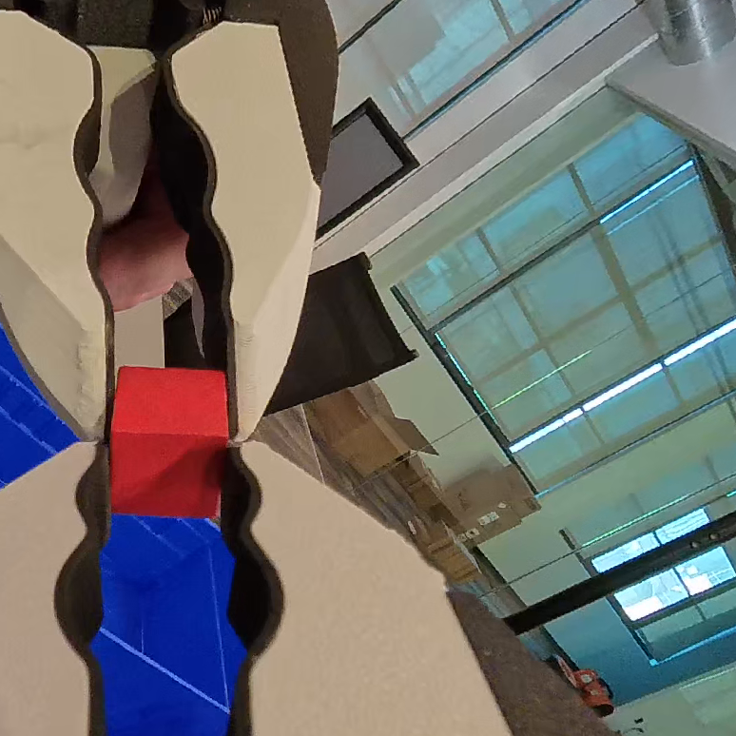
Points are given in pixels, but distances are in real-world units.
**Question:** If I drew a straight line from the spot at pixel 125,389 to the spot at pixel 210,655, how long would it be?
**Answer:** 484mm

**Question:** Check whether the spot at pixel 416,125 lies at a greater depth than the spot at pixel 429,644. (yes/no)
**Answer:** yes

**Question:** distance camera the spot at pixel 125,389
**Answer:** 135mm

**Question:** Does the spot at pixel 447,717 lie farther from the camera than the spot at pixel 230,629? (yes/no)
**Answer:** no

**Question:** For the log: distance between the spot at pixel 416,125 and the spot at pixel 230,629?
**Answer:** 5331mm

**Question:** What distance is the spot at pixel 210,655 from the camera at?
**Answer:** 559mm

